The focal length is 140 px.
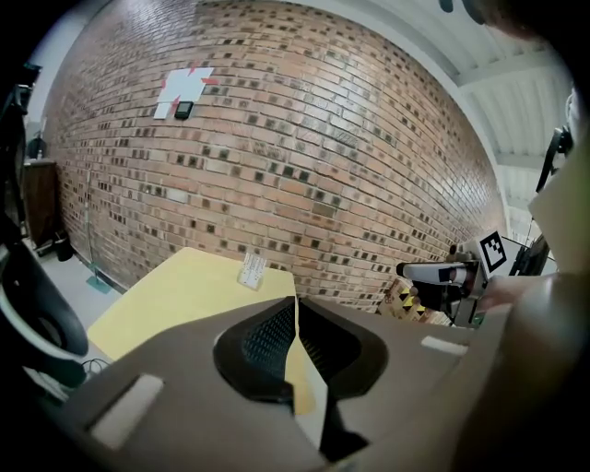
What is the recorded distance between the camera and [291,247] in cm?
71.6

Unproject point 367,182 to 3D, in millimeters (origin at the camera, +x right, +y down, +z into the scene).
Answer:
(367, -261, 650)

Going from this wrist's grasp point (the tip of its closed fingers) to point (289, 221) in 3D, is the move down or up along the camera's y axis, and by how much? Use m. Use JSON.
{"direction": "up", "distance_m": 0.106}

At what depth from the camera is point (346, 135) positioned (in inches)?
22.40

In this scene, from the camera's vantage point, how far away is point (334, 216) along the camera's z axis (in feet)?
2.259

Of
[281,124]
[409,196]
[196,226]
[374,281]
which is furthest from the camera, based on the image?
[374,281]

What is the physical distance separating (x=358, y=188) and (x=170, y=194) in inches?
38.14

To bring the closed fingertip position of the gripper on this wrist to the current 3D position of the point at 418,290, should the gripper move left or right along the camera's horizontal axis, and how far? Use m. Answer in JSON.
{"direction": "right", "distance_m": 0.208}

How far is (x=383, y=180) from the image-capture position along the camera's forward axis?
0.654 m

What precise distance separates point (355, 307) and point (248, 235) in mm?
910

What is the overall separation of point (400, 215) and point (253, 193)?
33.16 inches

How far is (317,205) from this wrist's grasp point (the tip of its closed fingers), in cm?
59.1

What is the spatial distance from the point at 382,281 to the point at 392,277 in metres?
0.093

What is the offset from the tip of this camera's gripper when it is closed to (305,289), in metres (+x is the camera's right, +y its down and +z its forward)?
(0.050, 0.298, 0.703)

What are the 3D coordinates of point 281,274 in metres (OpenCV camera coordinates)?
(-0.077, 0.222, 0.719)

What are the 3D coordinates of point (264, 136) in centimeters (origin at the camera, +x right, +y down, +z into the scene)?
(-14.2, -42.5, 53.8)

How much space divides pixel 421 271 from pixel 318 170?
572 mm

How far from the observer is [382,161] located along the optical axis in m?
0.623

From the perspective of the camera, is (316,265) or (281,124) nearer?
(281,124)

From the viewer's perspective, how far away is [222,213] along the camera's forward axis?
62.4 cm

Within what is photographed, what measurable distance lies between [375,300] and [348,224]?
708mm

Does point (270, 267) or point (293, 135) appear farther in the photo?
point (270, 267)

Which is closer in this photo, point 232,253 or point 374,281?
point 232,253

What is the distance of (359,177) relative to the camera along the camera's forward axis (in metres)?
0.639

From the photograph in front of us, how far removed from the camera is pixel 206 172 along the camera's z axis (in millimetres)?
556

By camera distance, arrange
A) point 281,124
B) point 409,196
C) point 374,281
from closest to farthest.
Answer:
1. point 281,124
2. point 409,196
3. point 374,281

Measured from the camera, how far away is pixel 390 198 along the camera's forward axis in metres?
0.691
